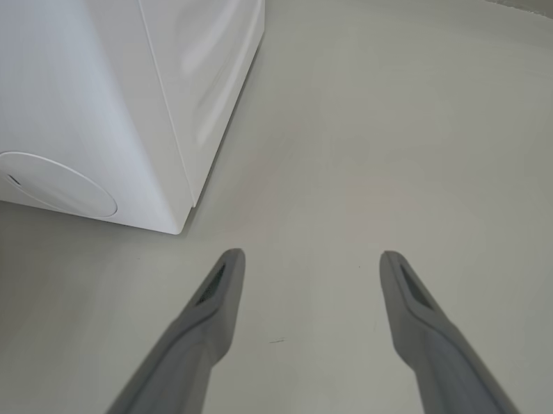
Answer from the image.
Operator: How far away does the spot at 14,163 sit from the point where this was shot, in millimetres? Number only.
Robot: 301
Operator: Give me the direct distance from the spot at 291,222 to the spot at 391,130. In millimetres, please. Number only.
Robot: 221
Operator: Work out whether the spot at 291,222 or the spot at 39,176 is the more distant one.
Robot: spot at 291,222
